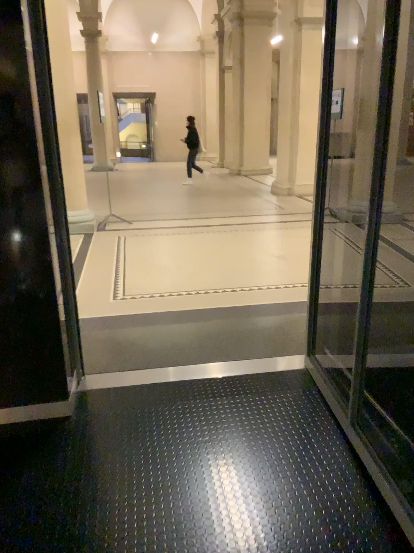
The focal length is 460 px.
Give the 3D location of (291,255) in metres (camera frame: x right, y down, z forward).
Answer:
(0.91, -0.17, 4.92)

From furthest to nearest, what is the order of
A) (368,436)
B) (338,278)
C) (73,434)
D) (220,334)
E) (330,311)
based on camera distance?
(338,278) → (330,311) → (220,334) → (73,434) → (368,436)

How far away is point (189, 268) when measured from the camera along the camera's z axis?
4.59 meters

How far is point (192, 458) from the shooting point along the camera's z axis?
6.66 feet

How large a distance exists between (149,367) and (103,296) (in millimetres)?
1312

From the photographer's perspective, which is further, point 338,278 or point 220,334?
point 338,278

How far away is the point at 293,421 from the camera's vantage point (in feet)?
7.42

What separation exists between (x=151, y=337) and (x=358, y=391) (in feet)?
4.85

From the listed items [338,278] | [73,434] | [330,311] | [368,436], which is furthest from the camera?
[338,278]

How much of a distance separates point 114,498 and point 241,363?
3.87ft

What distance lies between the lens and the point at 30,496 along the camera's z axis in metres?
1.84

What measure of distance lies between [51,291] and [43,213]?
1.14ft

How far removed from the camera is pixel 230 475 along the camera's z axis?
1.94m

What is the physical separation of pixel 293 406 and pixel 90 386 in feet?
3.61

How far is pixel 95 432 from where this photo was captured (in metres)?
2.19

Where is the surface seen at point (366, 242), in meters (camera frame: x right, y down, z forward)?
(0.64, -0.11, 1.84)

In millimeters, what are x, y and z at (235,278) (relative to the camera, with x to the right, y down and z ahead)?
(269, 76, 4285)

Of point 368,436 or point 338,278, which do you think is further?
point 338,278

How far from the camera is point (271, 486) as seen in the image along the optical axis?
189 cm

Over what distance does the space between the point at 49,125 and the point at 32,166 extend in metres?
0.36

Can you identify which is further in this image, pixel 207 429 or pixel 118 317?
pixel 118 317

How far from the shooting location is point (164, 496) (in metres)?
1.84

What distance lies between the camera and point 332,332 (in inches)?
120
